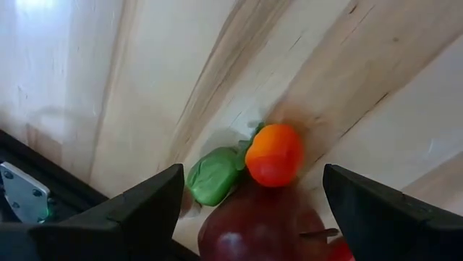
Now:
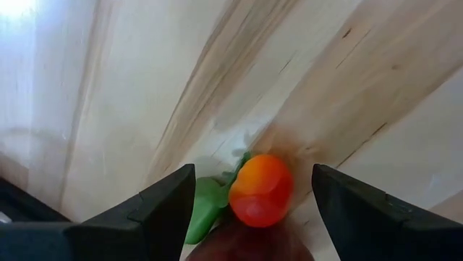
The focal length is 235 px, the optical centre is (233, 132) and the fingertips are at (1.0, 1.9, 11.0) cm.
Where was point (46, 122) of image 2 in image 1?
[79, 100]
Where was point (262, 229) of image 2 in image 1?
[274, 188]
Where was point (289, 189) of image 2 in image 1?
[299, 154]
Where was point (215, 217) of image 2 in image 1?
[233, 179]
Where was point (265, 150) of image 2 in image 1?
[278, 120]
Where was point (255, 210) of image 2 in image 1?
[269, 170]
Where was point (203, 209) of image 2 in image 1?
[223, 172]
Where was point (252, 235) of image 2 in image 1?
[265, 194]
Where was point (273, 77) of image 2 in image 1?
[285, 52]
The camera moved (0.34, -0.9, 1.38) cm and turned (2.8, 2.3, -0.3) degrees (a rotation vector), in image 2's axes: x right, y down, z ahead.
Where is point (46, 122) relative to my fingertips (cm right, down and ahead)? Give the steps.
In image 1: (79, 100)
Lens distortion: small
Without the rotation = (79, 100) rotated by (-2.8, -2.3, 0.3) degrees = (66, 110)
Shift in x = 66 − 46 = 20 px
Pixels from centre = 66 − 233 = -167 px
Depth = (focal length × move right − pixels from centre × move ahead) / shift = (235 × 0.34 − (-167) × 1.38) / 20 = (79.9 − (-230.46)) / 20 = 310.36 / 20 = 15.5 cm
Right of the camera ≈ -12.5 cm
Down from the camera ≈ -0.7 cm
From the fingertips = (right, down, depth) − fingertips = (-12.5, -0.7, 15.5) − (1.0, 1.9, 11.0) = (-13.5, -2.6, 4.5) cm
Between the fingers? no
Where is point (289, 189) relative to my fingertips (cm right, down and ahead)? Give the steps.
In image 1: (299, 154)
Lens distortion: small
Without the rotation = (299, 154) rotated by (-2.8, -2.3, 0.3) degrees = (289, 166)
Shift in y = 166 − 189 = -23 px
Pixels from centre = 166 − 132 = 34 px
Depth = (focal length × move down − pixels from centre × move ahead) / shift = (235 × (-0.9) − 34 × 1.38) / (-23) = (-211.5 − 46.92) / (-23) = -258.42 / (-23) = 11.2 cm
Right of the camera = (x − centre x) × depth / focal length = (289 − 233) × 11.2 / 235 = 2.7 cm
Down from the camera = (y − centre y) × depth / focal length = (189 − 132) × 11.2 / 235 = 2.7 cm
From the fingertips = (right, down, depth) − fingertips = (2.7, 2.7, 11.2) − (1.0, 1.9, 11.0) = (1.7, 0.8, 0.2) cm
Between the fingers? yes
